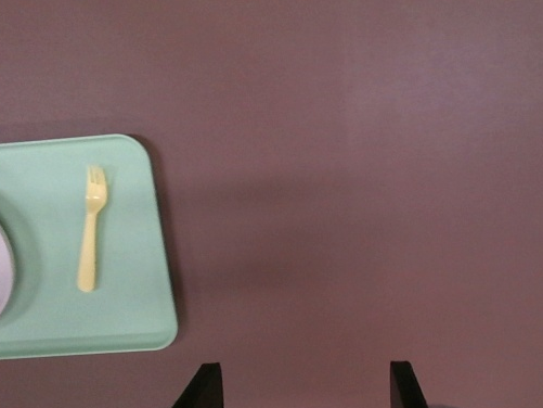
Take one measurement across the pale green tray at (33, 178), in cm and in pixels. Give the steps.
Actual size ≈ 27.1 cm
Edge pixels: (68, 139), (81, 353)
Size in the image = √((81 − 68)² + (353 − 139)²) = 214 px
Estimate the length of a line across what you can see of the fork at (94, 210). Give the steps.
Actual size ≈ 15.6 cm
Edge pixels: (87, 291), (99, 167)
Size in the image = √((99 − 87)² + (291 − 167)²) = 125 px
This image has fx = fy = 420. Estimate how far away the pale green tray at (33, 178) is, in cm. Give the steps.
Distance = focal length × actual size ÷ size in the image = 420 × 27.1 ÷ 214 = 53.2 cm
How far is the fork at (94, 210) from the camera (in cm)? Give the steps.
Distance = focal length × actual size ÷ size in the image = 420 × 15.6 ÷ 125 = 52.4 cm
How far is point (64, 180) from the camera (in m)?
0.49
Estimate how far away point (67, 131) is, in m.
0.48
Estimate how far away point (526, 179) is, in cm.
47.1
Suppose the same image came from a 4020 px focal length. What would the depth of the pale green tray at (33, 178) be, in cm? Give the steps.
Distance = focal length × actual size ÷ size in the image = 4020 × 27.1 ÷ 214 = 509.1 cm
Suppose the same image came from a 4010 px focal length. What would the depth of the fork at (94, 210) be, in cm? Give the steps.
Distance = focal length × actual size ÷ size in the image = 4010 × 15.6 ÷ 125 = 500.4 cm
